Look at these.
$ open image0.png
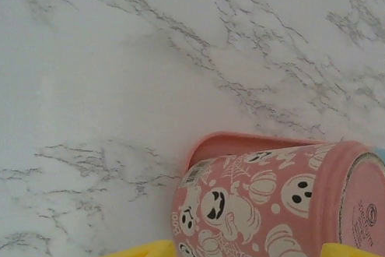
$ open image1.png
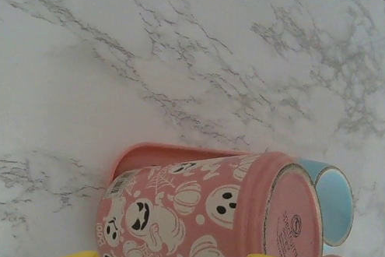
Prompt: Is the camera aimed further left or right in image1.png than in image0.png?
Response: Right

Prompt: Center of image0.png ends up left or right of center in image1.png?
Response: Left

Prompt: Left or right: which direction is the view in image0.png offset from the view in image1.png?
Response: Left

